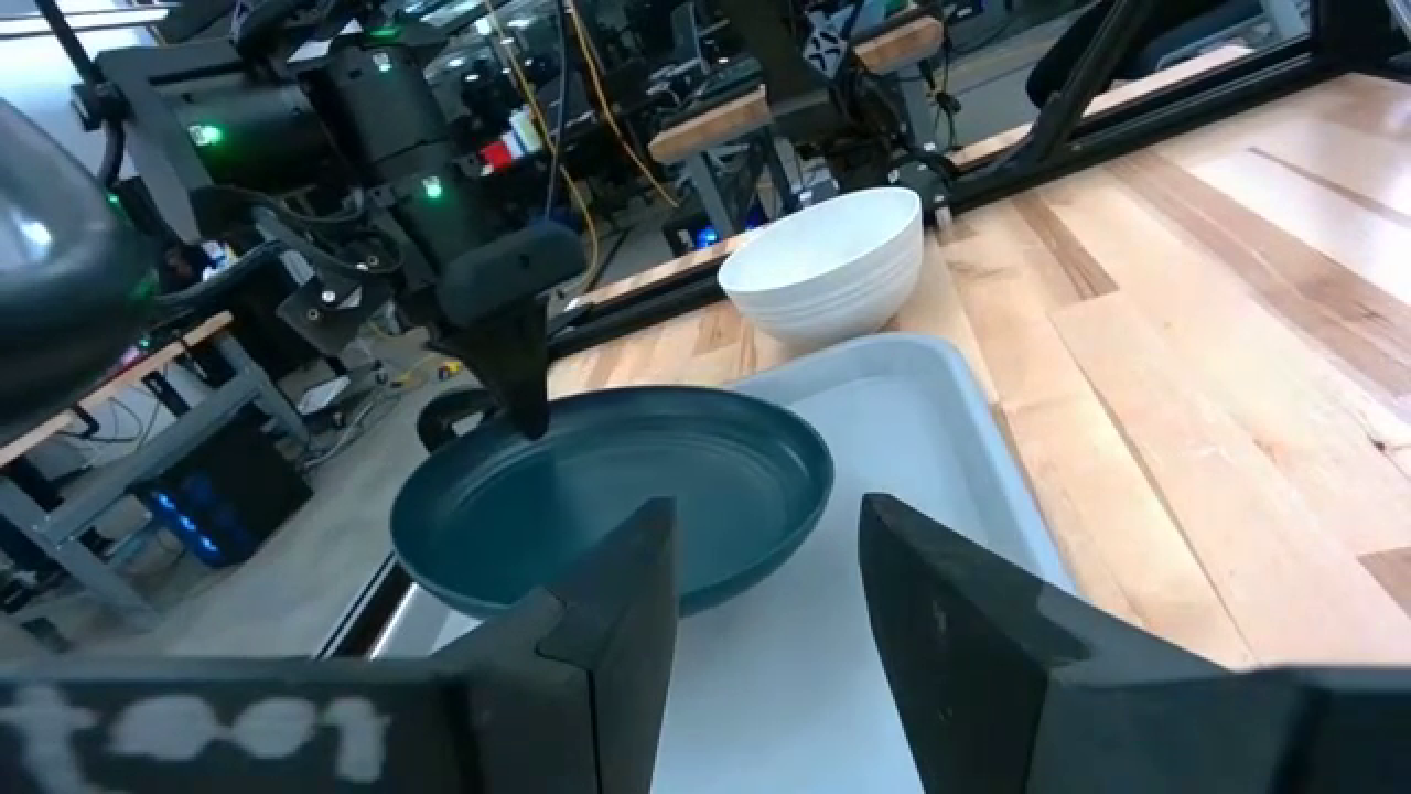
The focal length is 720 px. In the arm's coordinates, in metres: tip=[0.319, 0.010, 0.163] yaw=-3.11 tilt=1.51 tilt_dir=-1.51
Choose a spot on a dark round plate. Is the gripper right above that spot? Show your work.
Dark round plate: at (512, 499)
Where the gripper would land: below the picture
Offset right in the picture ≈ -0.149 m
Offset up in the picture ≈ 0.213 m
Picture right, in the arm's axes = (cos(yaw), sin(yaw)) = (cos(-3.11), sin(-3.11)) = (-1.000, -0.032)
Picture up, in the arm's axes = (-sin(yaw), cos(yaw)) = (0.032, -1.000)
Move = offset right * picture right + offset up * picture up = -0.149 * (-1.000, -0.032) + 0.213 * (0.032, -1.000) = (0.156, -0.208) m
New position = tip + move = (0.319, 0.010) + (0.156, -0.208) = (0.475, -0.198) m
Length of the move = sqrt(0.156^2 + (-0.208)^2) = 0.260 m
Lined up (within 0.02 m)? 0.260 >= 0.02, so no
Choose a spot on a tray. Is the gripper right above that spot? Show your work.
Tray: at (781, 713)
Where the gripper would land: below the picture
Offset right in the picture ≈ -0.048 m
Offset up in the picture ≈ 0.118 m
Picture right, in the arm's axes = (cos(yaw), sin(yaw)) = (cos(-3.11), sin(-3.11)) = (-1.000, -0.032)
Picture up, in the arm's axes = (-sin(yaw), cos(yaw)) = (0.032, -1.000)
Move = offset right * picture right + offset up * picture up = -0.048 * (-1.000, -0.032) + 0.118 * (0.032, -1.000) = (0.052, -0.116) m
New position = tip + move = (0.319, 0.010) + (0.052, -0.116) = (0.371, -0.106) m
Length of the move = sqrt(0.052^2 + (-0.116)^2) = 0.127 m
Lined up (within 0.02 m)? 0.127 >= 0.02, so no
